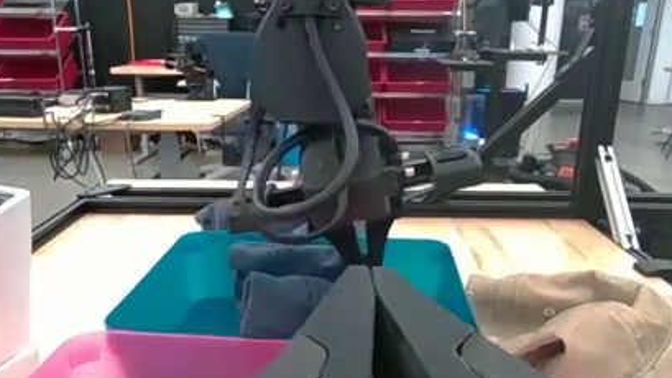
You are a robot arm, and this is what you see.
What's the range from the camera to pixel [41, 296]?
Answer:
52.1 centimeters
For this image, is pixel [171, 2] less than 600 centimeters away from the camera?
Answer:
yep
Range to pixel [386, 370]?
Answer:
8.6 centimeters
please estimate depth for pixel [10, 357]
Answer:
38.7 centimeters
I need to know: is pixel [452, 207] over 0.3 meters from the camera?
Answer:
yep
